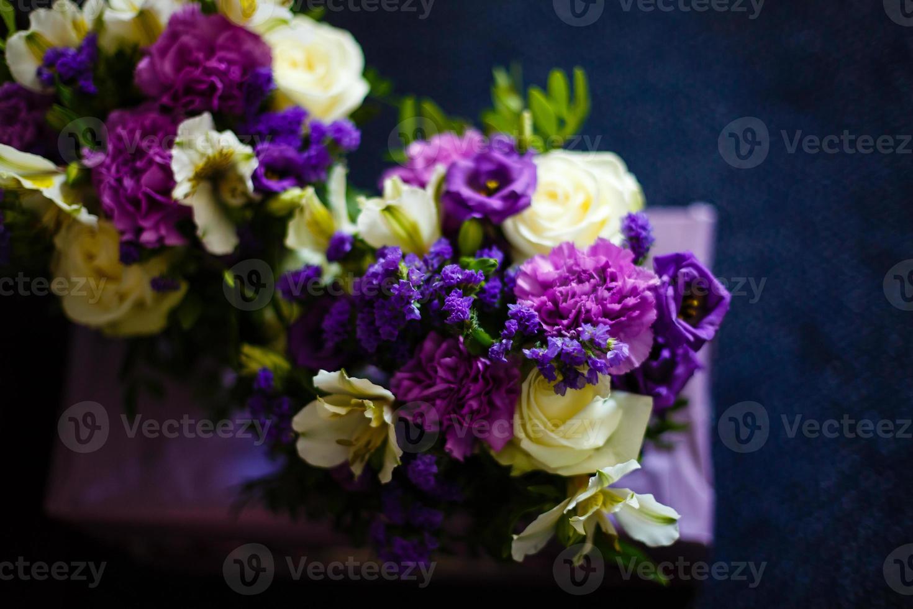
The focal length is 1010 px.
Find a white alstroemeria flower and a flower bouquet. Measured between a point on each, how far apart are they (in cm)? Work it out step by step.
White alstroemeria flower: pixel (598, 514), depth ≈ 43.7 cm
Flower bouquet: pixel (482, 343), depth ≈ 42.7 cm
Offset across the image ≈ 8.9 cm
Depth offset = 43.7 - 42.7 = 1.0 cm
Distance = √(offset across the image² + depth offset²) = √(8.9² + 1.0²) = 9.0 cm
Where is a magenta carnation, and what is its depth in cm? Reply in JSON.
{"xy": [592, 294], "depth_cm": 41.9}
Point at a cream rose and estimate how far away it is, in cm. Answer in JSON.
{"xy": [575, 428], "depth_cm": 42.7}
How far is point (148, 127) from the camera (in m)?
0.468
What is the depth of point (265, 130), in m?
0.481
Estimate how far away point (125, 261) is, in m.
0.478
